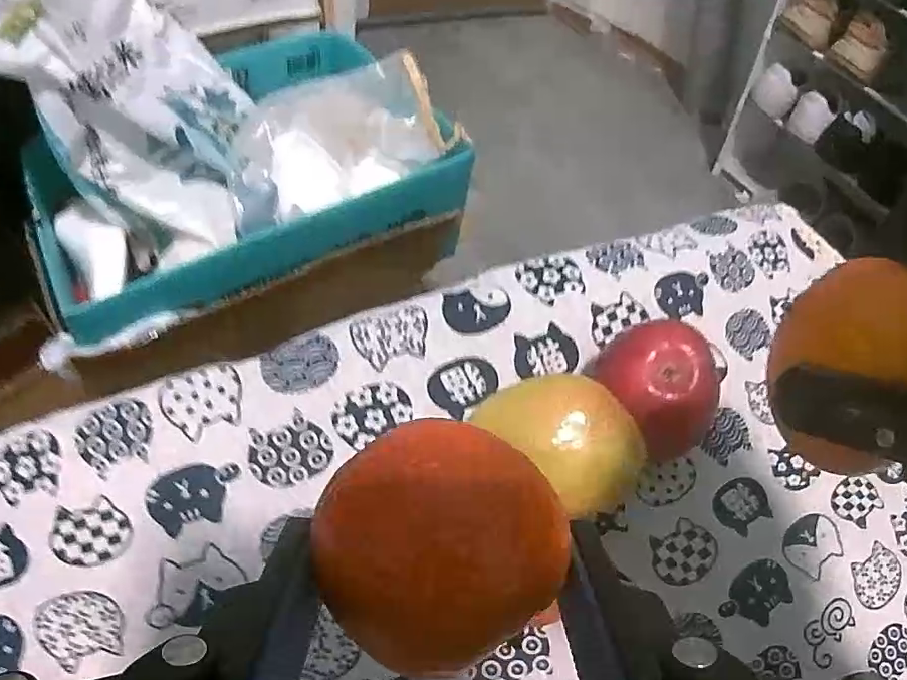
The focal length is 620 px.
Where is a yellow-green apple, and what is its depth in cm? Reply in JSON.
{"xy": [565, 441], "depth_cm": 25.6}
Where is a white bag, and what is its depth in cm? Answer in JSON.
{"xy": [88, 39], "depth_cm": 37.9}
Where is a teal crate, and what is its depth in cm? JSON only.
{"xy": [279, 250], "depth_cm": 42.5}
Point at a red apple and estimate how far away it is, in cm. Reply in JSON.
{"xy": [661, 386], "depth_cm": 28.4}
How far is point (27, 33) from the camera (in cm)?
29.4
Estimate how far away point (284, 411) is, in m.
0.297
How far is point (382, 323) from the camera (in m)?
0.321
